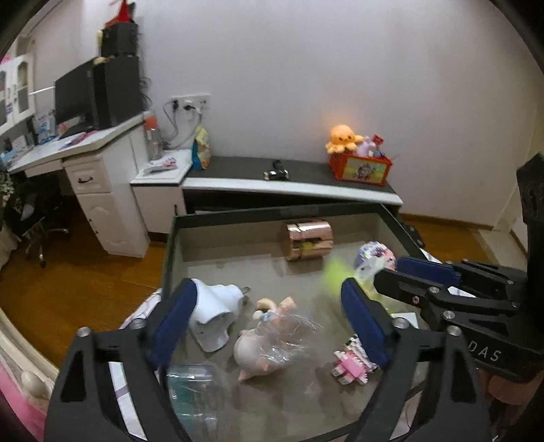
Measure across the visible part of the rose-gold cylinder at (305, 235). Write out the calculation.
Actual size ≈ 4.3 cm
Endpoints: (304, 222), (309, 258)
Size in pixels = √((309 − 304)² + (258 − 222)²) = 36 px
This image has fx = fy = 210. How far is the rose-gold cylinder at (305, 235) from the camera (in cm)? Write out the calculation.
Depth = focal length × actual size ÷ size in pixels = 210 × 4.3 ÷ 36 = 25.1 cm
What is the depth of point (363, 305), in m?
0.082
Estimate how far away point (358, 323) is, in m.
0.083
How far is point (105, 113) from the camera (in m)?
0.686
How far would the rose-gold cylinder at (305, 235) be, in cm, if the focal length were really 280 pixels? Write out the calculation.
Depth = focal length × actual size ÷ size in pixels = 280 × 4.3 ÷ 36 = 33.4 cm
